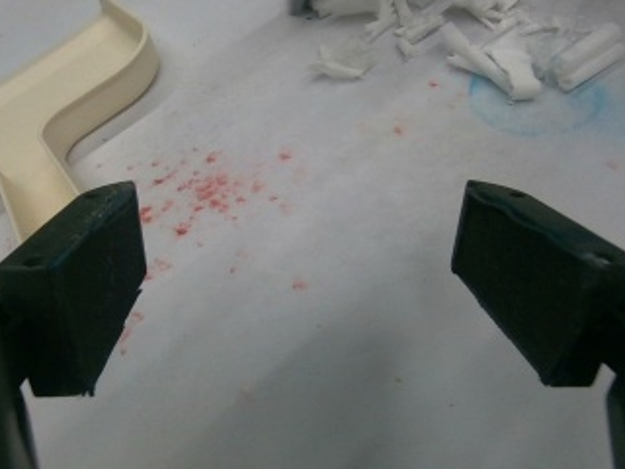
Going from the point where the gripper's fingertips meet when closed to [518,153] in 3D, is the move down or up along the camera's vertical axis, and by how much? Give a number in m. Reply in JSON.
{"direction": "up", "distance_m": 0.024}

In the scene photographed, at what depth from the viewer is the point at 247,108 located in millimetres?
191

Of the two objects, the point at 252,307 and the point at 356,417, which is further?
the point at 252,307

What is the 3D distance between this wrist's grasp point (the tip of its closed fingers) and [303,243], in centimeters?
4.1

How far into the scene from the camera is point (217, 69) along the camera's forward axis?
212mm

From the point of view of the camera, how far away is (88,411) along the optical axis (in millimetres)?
126

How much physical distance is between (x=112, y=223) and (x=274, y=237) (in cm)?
7.2

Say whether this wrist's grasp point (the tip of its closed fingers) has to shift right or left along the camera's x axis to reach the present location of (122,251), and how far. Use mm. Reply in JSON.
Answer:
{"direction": "left", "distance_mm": 37}

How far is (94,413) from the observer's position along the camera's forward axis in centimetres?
12.6

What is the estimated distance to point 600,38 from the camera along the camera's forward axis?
16.8 cm

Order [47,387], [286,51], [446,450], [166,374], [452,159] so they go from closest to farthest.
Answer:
[47,387]
[446,450]
[166,374]
[452,159]
[286,51]

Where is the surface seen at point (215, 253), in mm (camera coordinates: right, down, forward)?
(-35, 7, 151)

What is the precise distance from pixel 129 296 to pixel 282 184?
3.30 inches

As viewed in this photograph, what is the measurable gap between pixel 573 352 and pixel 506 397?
0.147 feet

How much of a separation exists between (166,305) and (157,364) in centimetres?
2.0

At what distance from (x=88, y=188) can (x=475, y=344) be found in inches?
6.45

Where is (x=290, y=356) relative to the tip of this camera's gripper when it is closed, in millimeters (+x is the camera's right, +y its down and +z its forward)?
(-3, 41, 20)

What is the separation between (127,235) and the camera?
92 millimetres

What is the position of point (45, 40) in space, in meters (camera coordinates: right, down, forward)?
(-0.176, -0.129, 0.265)

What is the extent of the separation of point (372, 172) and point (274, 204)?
0.04 meters

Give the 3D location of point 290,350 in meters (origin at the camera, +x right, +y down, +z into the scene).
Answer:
(-0.007, 0.035, 0.128)

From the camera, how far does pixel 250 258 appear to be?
0.15 m

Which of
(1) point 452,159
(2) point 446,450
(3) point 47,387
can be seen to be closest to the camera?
(3) point 47,387

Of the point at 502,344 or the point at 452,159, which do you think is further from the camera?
the point at 452,159

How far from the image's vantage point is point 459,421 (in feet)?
0.37

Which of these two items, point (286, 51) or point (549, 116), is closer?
point (549, 116)

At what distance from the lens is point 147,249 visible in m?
0.16
